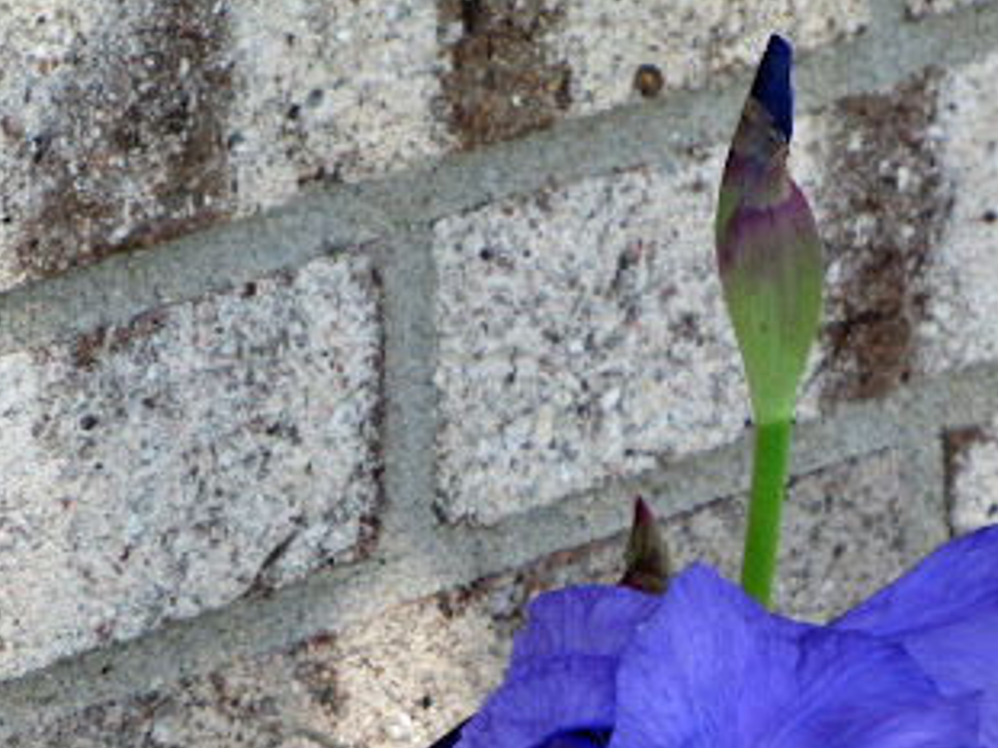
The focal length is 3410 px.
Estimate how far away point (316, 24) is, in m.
0.64
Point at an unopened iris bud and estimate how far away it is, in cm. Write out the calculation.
Pixel: (768, 242)
Endpoints: (771, 36), (774, 422)
Span in the image = √((774 - 771)² + (422 - 36)²) = 386 px
True span ≈ 5.6 cm
Depth = focal length · true span / span in the image = 3410 · 5.6 / 386 = 49.5 cm
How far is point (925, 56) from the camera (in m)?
0.69
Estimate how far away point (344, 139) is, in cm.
64.4
